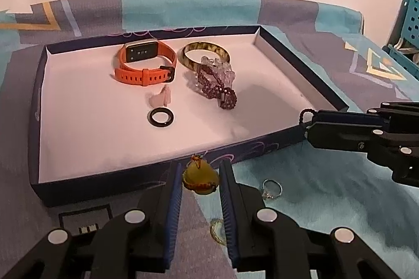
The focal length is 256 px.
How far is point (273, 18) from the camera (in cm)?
47.7
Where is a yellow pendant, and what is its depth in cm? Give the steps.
Position in the image: (199, 174)
Endpoints: (193, 192), (209, 163)
Apparent size = √((209 - 193)² + (192 - 163)²) = 33 px
Physical size ≈ 1.6 cm
Depth = focal length × physical size / apparent size = 256 × 1.6 / 33 = 12.4 cm
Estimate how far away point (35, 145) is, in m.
0.16
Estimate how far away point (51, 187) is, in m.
0.14
